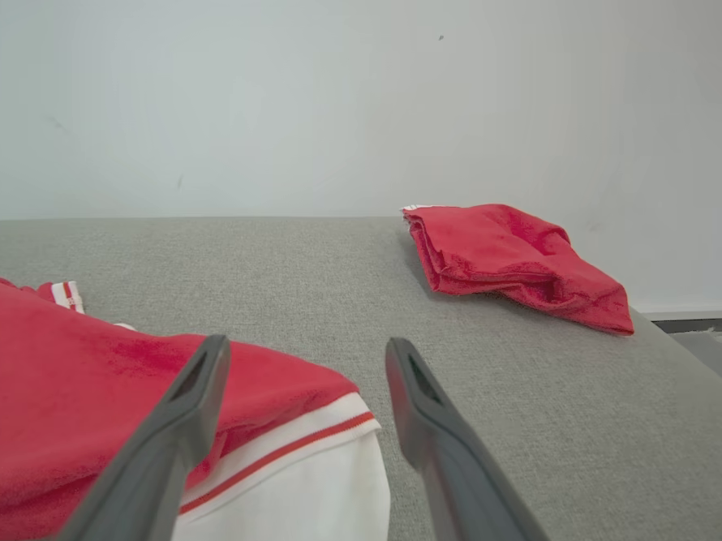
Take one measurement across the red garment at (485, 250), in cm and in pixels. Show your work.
True size ≈ 15.5 cm
Opposite edges: (411, 233), (618, 283)
Apparent size = √((618 - 411)² + (283 - 233)²) = 213 px
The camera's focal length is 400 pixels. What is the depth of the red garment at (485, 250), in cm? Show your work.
Distance = focal length × true size / apparent size = 400 × 15.5 / 213 = 29.1 cm
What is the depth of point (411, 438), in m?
0.084
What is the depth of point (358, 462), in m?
0.163
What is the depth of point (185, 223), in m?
0.425
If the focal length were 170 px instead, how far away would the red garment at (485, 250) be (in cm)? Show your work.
Distance = focal length × true size / apparent size = 170 × 15.5 / 213 = 12.4 cm
